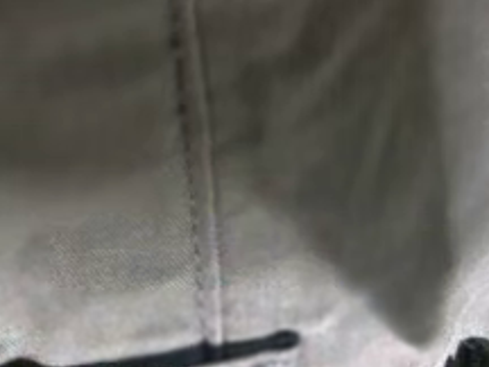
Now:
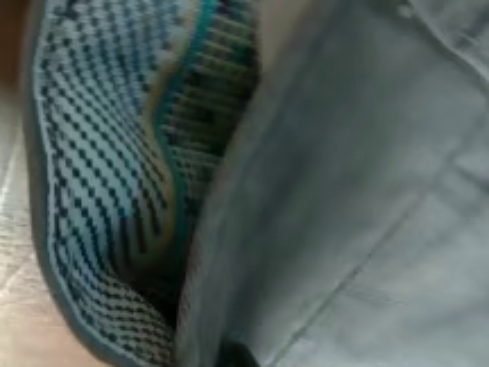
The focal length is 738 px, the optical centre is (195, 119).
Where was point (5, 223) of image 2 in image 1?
out of view
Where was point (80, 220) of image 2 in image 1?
out of view
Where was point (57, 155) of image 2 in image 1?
out of view
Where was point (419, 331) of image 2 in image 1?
out of view
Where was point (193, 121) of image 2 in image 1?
out of view
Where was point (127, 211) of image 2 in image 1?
out of view
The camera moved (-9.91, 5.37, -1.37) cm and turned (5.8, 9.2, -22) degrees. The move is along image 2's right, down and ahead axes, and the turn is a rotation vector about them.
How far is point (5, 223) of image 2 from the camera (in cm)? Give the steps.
In image 1: out of view, so can't triangulate
Depth by eye: about 10.6 cm
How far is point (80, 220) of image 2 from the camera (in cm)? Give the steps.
In image 1: out of view, so can't triangulate
Depth by eye: about 9.9 cm
